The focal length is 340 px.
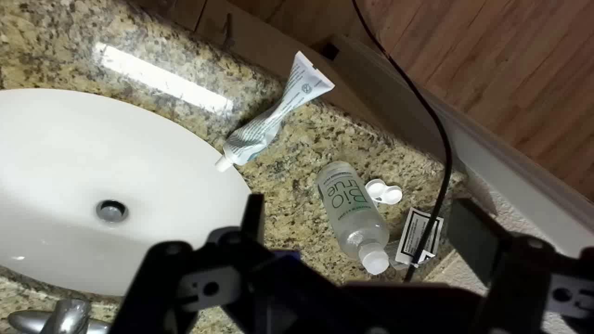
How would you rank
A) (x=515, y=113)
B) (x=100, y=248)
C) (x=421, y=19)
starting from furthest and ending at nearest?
1. (x=515, y=113)
2. (x=421, y=19)
3. (x=100, y=248)

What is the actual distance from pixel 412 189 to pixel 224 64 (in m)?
0.317

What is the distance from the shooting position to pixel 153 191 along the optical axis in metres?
0.439

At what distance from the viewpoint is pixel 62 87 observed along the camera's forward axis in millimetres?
350

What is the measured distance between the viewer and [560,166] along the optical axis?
193.5 centimetres

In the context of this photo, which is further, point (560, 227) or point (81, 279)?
point (81, 279)

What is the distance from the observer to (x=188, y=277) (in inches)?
3.92

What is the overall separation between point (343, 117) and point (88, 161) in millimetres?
308

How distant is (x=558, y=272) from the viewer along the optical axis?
0.109 meters

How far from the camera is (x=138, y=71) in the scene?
35.4 centimetres

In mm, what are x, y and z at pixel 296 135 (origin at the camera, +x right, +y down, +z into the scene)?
(-2, -41, 421)

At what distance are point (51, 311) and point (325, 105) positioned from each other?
1.685ft

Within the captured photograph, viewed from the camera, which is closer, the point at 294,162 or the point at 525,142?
the point at 294,162

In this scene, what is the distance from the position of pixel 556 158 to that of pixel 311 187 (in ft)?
6.607

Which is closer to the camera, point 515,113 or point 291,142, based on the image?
point 291,142

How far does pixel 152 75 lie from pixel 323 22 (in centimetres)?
103.2

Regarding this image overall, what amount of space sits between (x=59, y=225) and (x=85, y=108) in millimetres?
182

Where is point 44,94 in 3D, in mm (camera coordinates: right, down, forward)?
(-262, -76, 352)

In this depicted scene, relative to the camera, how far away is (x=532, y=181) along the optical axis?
42.4 centimetres

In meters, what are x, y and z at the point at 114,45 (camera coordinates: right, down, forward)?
(-0.181, -0.122, 0.337)

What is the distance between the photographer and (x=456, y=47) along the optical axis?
4.732 feet

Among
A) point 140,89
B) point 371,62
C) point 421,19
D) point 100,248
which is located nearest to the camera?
point 140,89

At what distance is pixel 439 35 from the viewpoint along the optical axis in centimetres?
140.5
